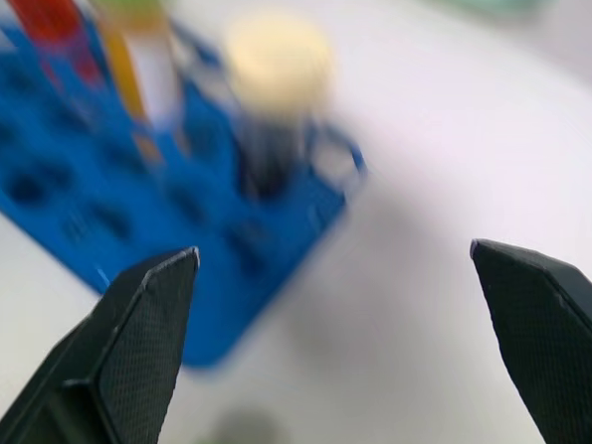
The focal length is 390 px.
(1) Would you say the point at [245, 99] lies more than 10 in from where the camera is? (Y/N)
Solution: N
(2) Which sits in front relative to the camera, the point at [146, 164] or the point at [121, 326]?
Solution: the point at [121, 326]
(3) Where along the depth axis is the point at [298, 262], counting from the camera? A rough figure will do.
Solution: about 7 in
